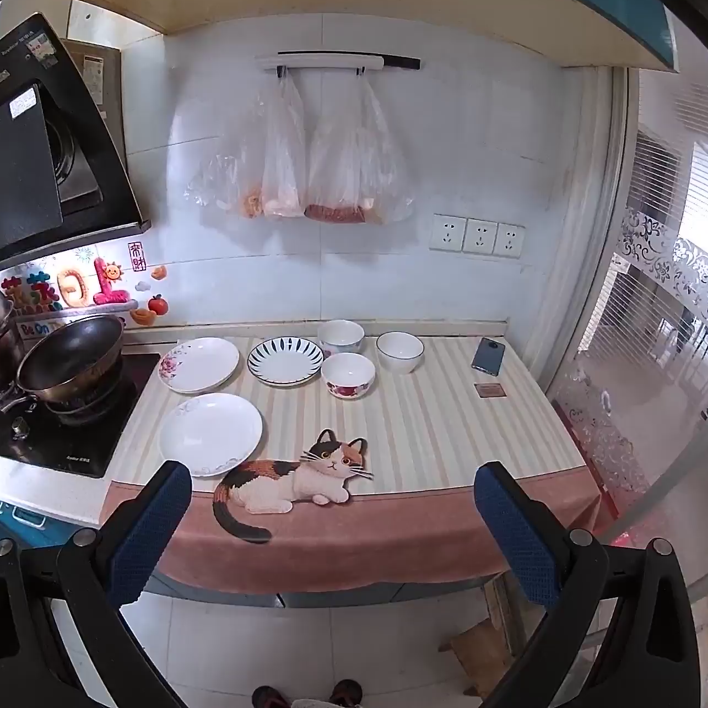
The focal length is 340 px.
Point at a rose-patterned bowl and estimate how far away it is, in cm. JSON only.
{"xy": [348, 374], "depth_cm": 75.8}
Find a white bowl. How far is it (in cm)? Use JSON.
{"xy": [340, 336], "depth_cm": 84.7}
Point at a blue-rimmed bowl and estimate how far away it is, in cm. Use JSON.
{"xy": [399, 350], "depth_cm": 82.5}
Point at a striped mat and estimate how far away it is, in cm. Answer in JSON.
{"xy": [423, 420], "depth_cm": 68.0}
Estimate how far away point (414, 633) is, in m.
0.888
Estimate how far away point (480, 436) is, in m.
0.643
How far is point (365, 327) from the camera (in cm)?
90.5
